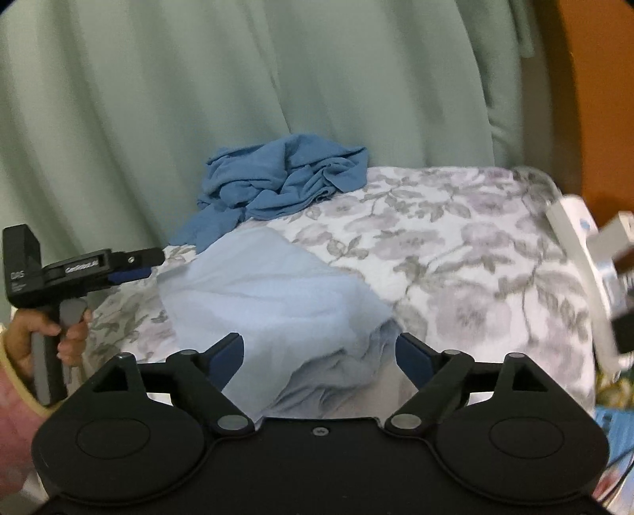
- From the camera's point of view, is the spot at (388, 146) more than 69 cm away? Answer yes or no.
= No
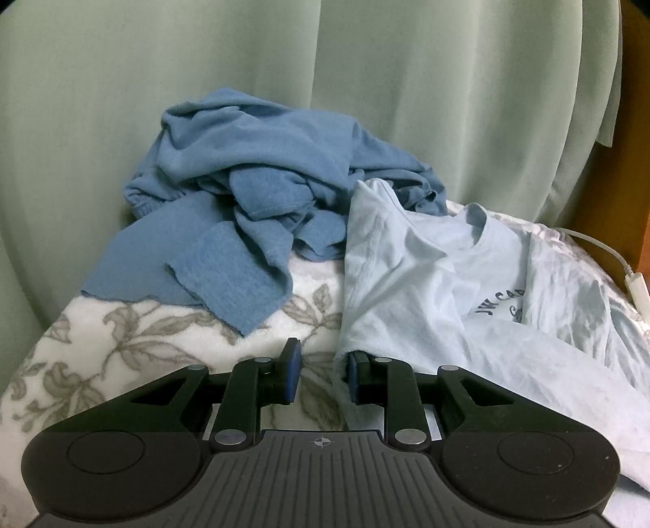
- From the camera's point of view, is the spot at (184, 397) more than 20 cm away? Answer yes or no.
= No
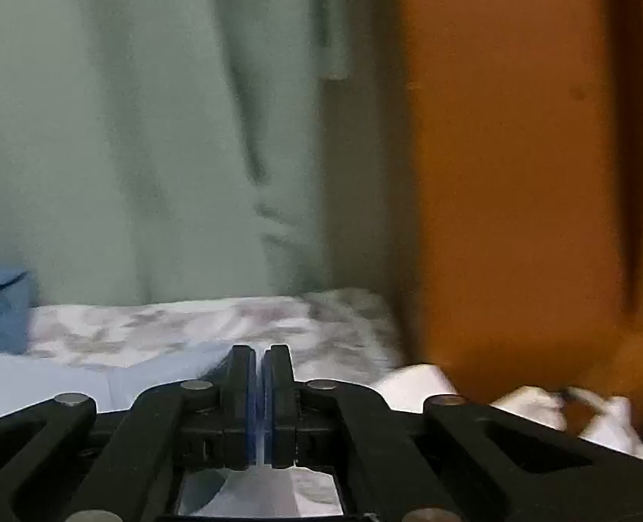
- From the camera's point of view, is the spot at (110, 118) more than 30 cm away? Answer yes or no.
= Yes
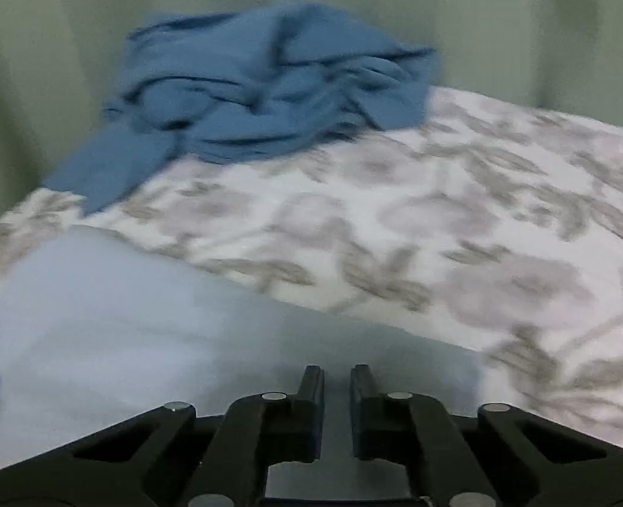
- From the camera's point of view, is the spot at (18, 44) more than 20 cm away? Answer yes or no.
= Yes
